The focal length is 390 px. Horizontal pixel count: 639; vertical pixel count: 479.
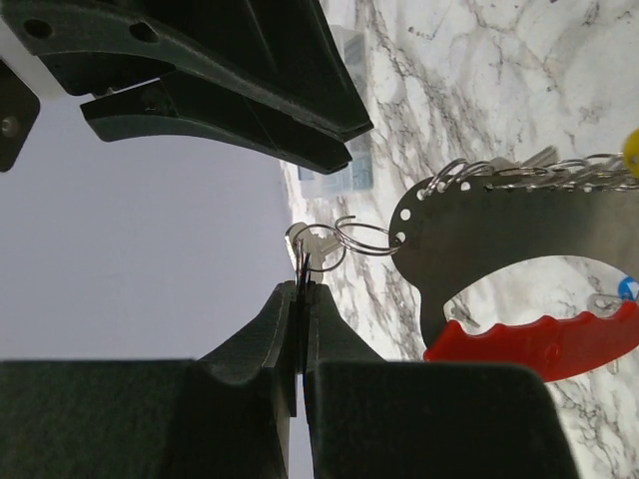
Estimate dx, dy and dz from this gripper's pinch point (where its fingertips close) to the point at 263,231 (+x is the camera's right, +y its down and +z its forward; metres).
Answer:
(-0.109, -0.045, 0.608)

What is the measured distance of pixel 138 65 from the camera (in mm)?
172

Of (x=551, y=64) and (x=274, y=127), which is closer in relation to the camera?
(x=274, y=127)

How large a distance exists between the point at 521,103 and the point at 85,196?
64.5 cm

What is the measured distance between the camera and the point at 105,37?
0.433 feet

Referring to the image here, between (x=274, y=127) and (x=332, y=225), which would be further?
(x=332, y=225)

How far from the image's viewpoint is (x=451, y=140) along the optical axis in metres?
0.365

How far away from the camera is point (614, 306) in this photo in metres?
0.251

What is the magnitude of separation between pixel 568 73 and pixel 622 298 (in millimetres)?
153

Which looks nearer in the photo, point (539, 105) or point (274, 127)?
point (274, 127)

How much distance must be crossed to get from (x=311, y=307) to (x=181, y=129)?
0.119 meters

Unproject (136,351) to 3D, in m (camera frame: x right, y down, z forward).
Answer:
(-0.300, 0.172, 0.624)

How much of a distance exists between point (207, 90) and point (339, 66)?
0.229 ft

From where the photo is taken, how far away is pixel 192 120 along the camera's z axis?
7.00 inches

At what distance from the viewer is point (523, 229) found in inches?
6.35

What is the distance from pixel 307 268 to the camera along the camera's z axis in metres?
0.136

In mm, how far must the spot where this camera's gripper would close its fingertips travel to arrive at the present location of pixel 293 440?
55

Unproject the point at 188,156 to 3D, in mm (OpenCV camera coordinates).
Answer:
(-251, -165, 728)

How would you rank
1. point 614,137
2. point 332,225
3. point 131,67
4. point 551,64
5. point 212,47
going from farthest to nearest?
1. point 332,225
2. point 551,64
3. point 614,137
4. point 131,67
5. point 212,47

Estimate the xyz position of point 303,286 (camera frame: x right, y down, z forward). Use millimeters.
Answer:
(-7, 14, 134)

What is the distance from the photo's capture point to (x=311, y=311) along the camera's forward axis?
115 millimetres

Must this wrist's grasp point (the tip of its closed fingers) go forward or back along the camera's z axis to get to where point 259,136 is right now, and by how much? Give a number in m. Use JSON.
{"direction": "forward", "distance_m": 0.029}

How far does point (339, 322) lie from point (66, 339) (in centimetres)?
63.7

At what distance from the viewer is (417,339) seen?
1.462 ft

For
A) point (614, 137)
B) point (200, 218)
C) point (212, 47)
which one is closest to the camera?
point (212, 47)

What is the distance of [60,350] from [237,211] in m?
0.361

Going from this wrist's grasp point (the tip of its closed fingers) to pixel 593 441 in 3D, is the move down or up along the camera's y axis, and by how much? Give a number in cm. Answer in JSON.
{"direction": "down", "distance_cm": 12.2}
